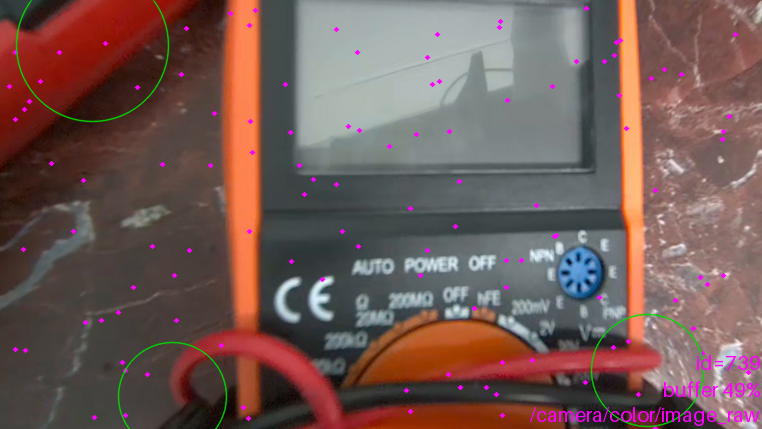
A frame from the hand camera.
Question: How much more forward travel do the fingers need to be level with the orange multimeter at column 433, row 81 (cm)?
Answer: 1.8 cm

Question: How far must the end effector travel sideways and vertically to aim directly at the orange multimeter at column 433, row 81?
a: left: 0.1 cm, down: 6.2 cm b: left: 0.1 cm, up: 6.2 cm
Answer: b: left: 0.1 cm, up: 6.2 cm

